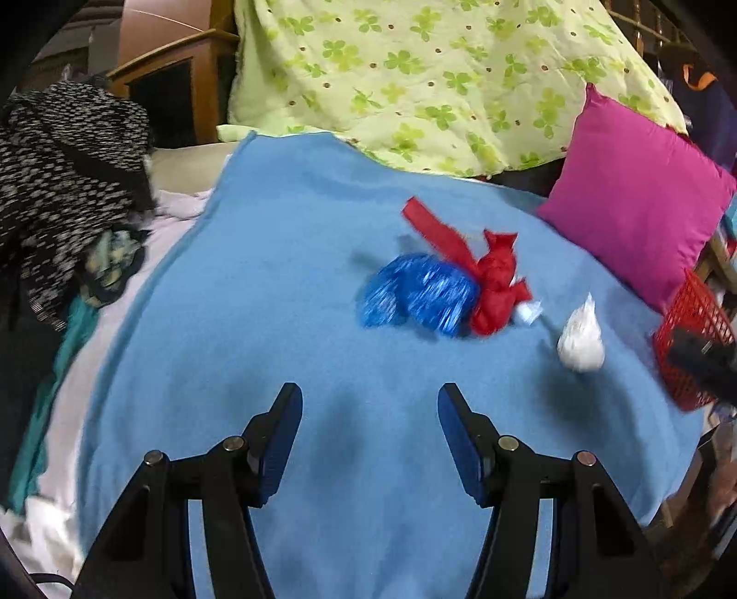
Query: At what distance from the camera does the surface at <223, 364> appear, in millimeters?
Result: 226 mm
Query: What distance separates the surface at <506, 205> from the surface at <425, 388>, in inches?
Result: 21 in
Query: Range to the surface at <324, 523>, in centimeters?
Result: 15 cm
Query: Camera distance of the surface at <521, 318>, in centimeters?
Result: 27 cm
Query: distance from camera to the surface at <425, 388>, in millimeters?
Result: 226 mm
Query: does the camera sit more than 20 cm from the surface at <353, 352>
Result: yep
